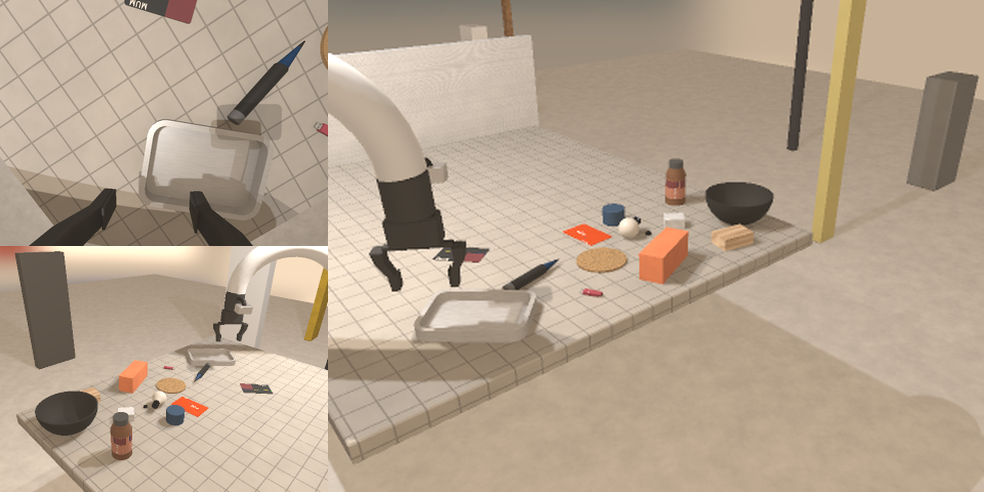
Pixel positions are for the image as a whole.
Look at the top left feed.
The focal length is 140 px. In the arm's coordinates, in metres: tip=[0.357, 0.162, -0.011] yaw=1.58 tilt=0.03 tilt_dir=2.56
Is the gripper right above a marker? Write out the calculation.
Marker: at (263, 87)
Spot straight below the gripper: (156, 170)
Error right in the picture: about 0.127 m
Error up in the picture: about 0.111 m
Picture right, in the arm's axes = (cos(yaw), sin(yaw)) = (cos(1.58), sin(1.58)) = (-0.009, 1.000)
Picture up, in the arm's axes = (-sin(yaw), cos(yaw)) = (-1.000, -0.009)
Move = error right * picture right + error up * picture up = 0.127 * (-0.009, 1.000) + 0.111 * (-1.000, -0.009) = (-0.112, 0.126) m
Goal = tip + move = (0.357, 0.162) + (-0.112, 0.126) = (0.245, 0.288) m
Length of the move = sqrt((-0.112)^2 + 0.126^2) = 0.169 m
Lined up (within 0.02 m)? 0.169 >= 0.02, so no
